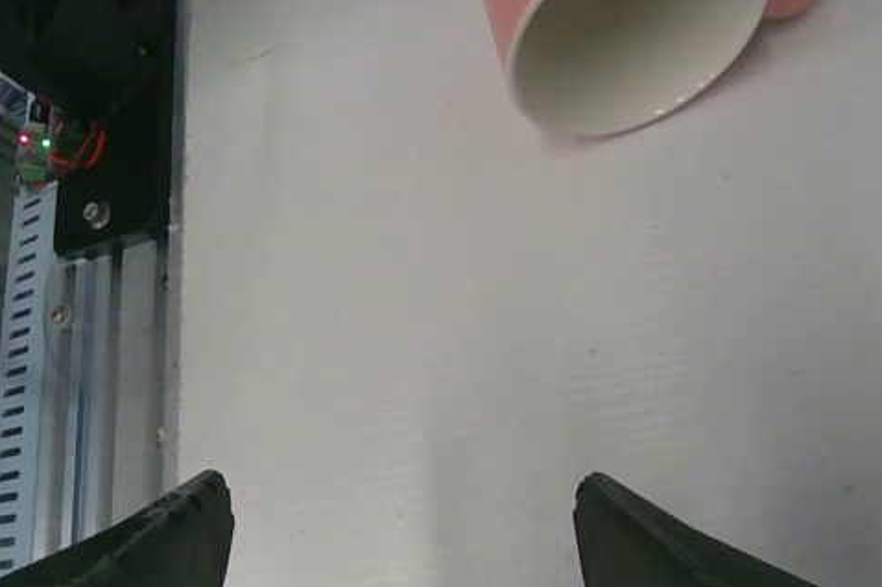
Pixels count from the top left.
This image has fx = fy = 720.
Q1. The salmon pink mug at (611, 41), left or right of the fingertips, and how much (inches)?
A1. Approximately 3.0 in to the right.

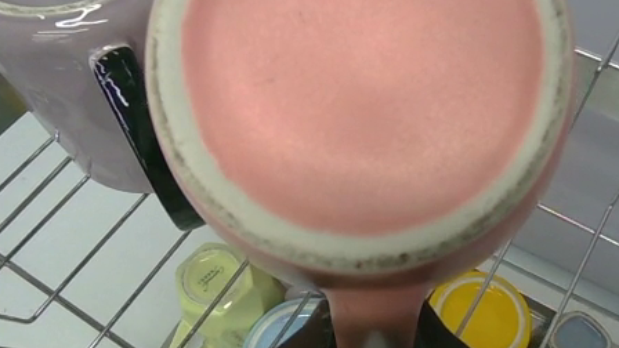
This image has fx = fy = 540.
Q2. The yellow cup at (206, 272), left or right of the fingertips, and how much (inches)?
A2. Approximately 5.2 in to the left.

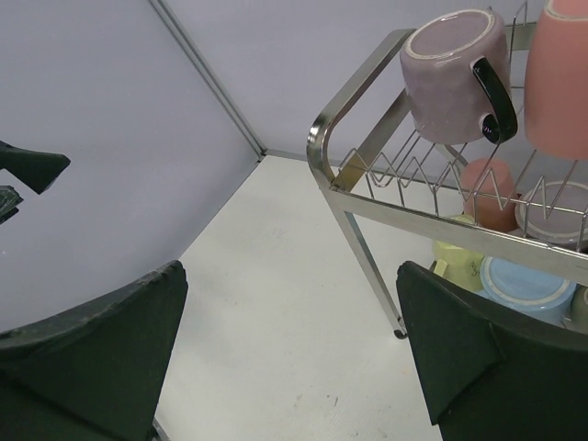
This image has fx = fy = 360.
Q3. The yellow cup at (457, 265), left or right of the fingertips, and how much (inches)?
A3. Approximately 8.9 in to the right.

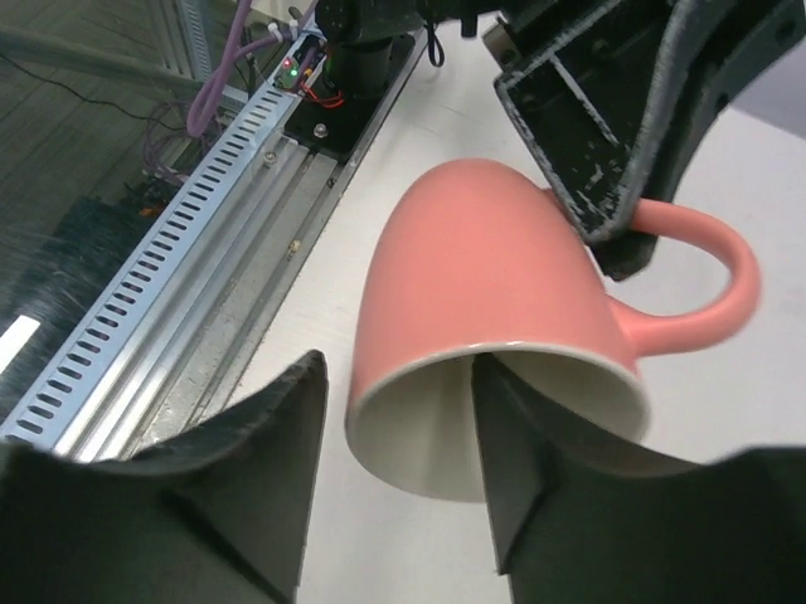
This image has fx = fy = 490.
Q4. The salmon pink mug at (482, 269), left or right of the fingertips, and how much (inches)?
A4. Approximately 0.8 in to the right.

